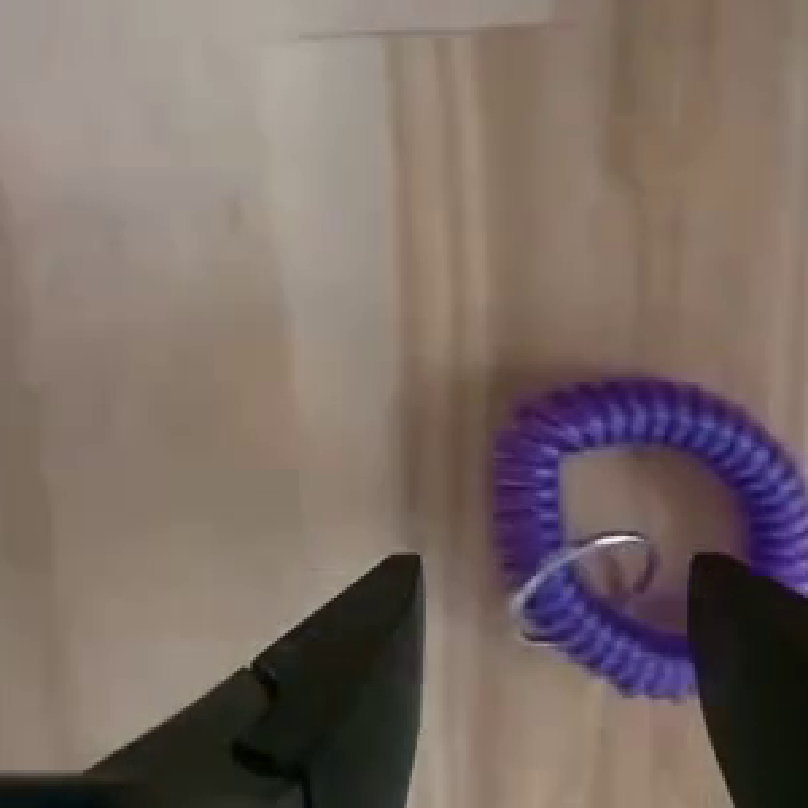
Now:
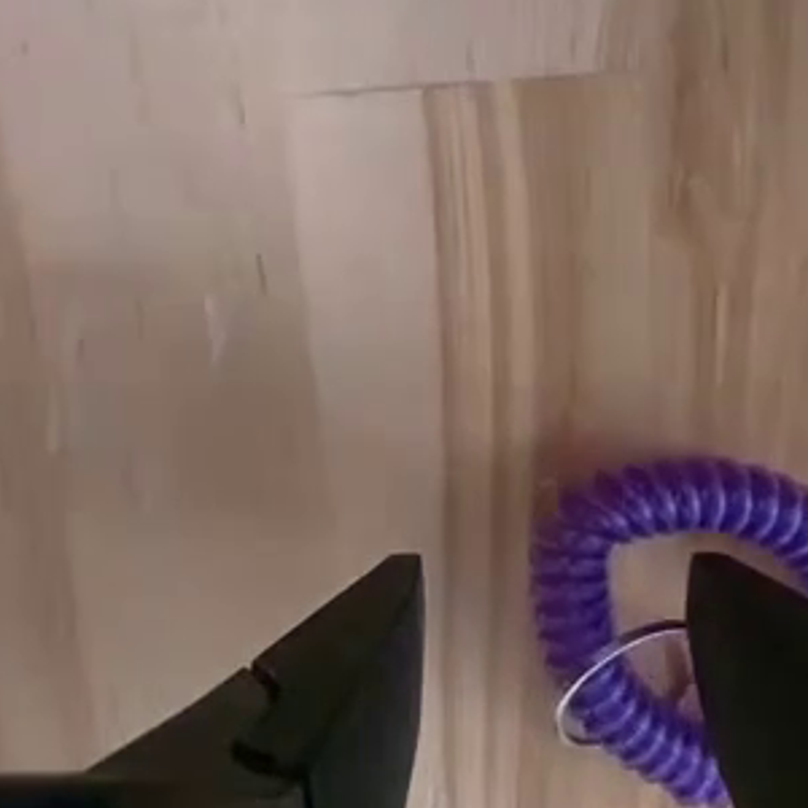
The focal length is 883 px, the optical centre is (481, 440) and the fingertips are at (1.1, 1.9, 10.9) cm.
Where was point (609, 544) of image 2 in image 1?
[561, 455]
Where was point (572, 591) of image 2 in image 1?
[526, 498]
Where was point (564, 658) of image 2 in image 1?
[518, 562]
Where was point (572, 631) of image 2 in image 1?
[526, 537]
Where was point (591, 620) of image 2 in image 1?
[544, 526]
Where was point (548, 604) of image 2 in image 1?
[503, 512]
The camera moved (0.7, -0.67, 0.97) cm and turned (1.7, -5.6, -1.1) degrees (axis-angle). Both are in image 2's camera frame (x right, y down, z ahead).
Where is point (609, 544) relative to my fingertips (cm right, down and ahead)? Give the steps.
Match in image 1: (561, 455)
Lens distortion: small
With the camera's turn undone = (561, 455) rotated by (-1.7, 5.6, 1.1) degrees = (649, 484)
Parallax in y = 484 - 544 = -60 px
Pixels from centre = 484 - 440 = 44 px
Depth = (focal length * move down - pixels from centre * move ahead) / parallax = (883 * (-0.67) - 44 * 0.97) / (-60) = (-591.61 - 42.68) / (-60) = -634.29 / (-60) = 10.6 cm
Right of the camera = (x - centre x) * depth / focal length = (609 - 481) * 10.6 / 883 = 1.5 cm
Down from the camera = (y - centre y) * depth / focal length = (544 - 440) * 10.6 / 883 = 1.2 cm
Offset = (right, down, depth) - fingertips = (1.5, 1.2, 10.6) - (1.1, 1.9, 10.9) = (0.4, -0.7, -0.3) cm
Would the fingertips close on that exact spot? yes
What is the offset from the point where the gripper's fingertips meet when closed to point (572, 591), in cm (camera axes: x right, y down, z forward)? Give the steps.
Match in image 1: (526, 498)
Lens distortion: small
With the camera's turn undone = (526, 498) rotated by (-1.7, 5.6, 1.1) degrees = (612, 527)
Parallax in y = 527 - 591 = -64 px
Pixels from centre = 527 - 440 = 87 px
Depth = (focal length * move down - pixels from centre * move ahead) / parallax = (883 * (-0.67) - 87 * 0.97) / (-64) = (-591.61 - 84.39) / (-64) = -676 / (-64) = 10.6 cm
Right of the camera = (x - centre x) * depth / focal length = (572 - 481) * 10.6 / 883 = 1.1 cm
Down from the camera = (y - centre y) * depth / focal length = (591 - 440) * 10.6 / 883 = 1.8 cm
Offset = (right, down, depth) - fingertips = (1.1, 1.8, 10.6) - (1.1, 1.9, 10.9) = (0.0, -0.1, -0.3) cm
Would the fingertips close on that exact spot? yes
